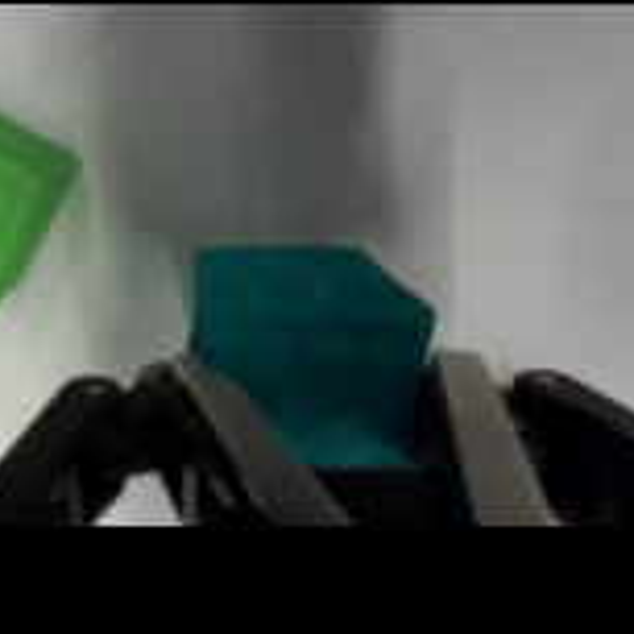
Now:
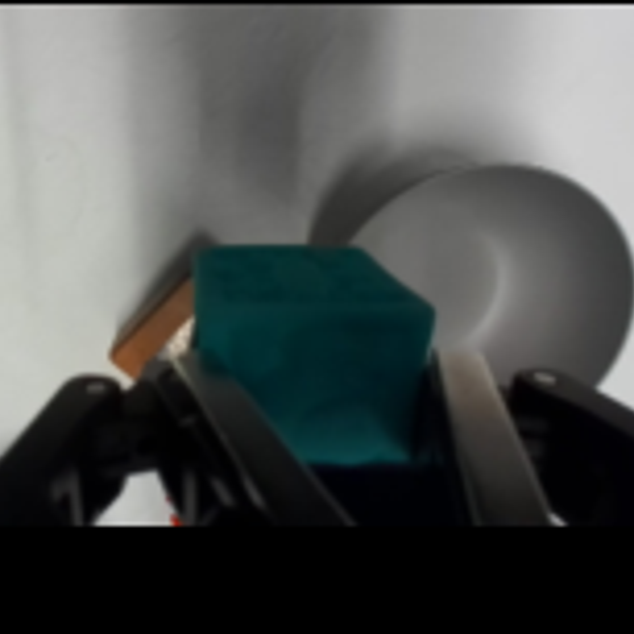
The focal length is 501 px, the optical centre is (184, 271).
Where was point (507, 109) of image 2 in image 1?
out of view
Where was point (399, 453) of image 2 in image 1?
on the gripper
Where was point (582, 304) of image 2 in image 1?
out of view
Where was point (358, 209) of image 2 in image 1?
out of view
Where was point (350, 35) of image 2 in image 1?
out of view
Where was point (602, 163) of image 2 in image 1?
out of view
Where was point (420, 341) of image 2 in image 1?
on the gripper
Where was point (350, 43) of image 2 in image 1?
out of view
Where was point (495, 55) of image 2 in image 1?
out of view
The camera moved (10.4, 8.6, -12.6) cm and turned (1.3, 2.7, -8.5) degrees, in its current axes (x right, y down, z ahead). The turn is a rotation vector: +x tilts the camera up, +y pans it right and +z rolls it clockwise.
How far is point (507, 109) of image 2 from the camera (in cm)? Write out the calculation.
Match in image 1: out of view, so can't triangulate
Depth by eye: about 31.4 cm
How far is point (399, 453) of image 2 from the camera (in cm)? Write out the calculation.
Match in image 1: it moves with the camera, so can't triangulate
Depth by eye: about 11.8 cm
